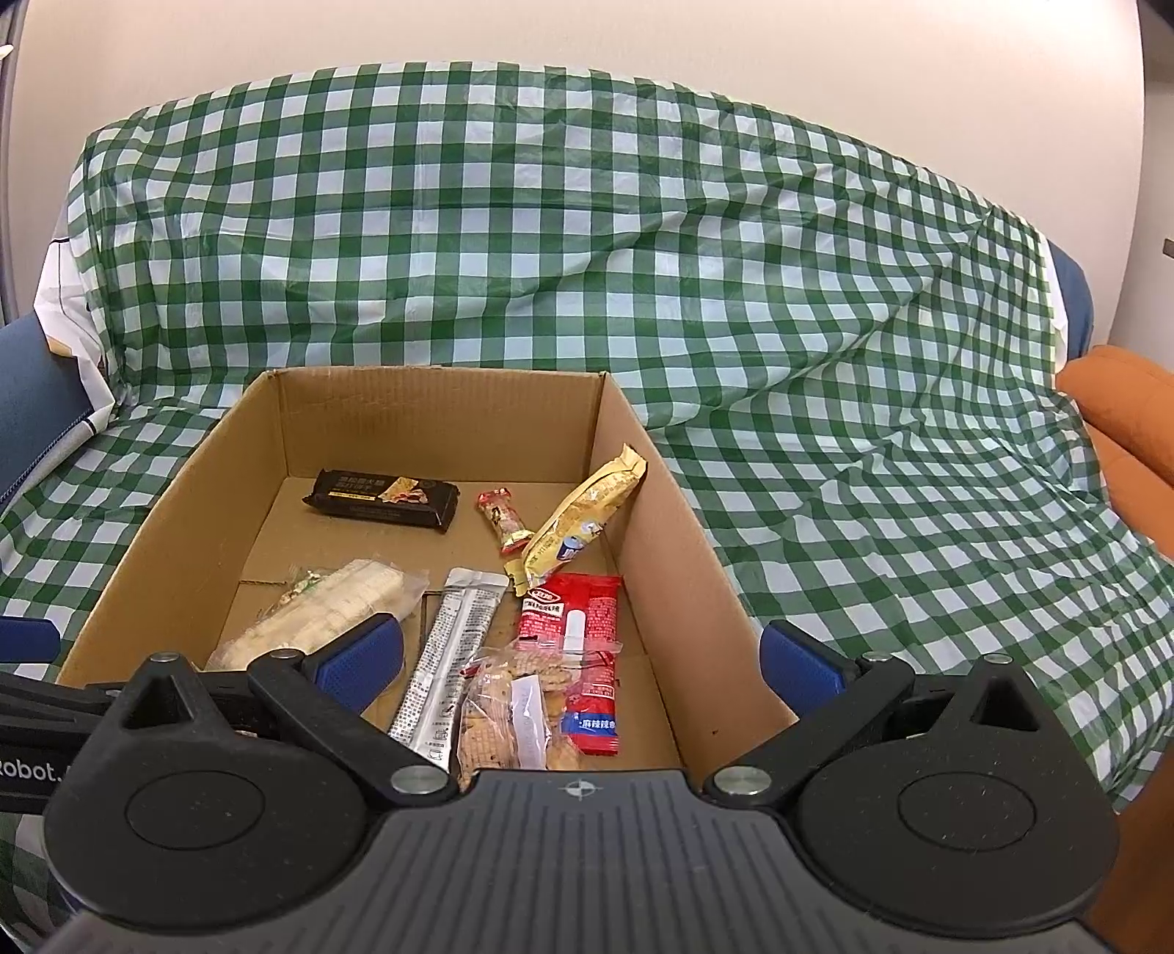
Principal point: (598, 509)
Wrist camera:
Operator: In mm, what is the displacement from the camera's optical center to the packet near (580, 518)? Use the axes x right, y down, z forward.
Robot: [0, 16, 354]
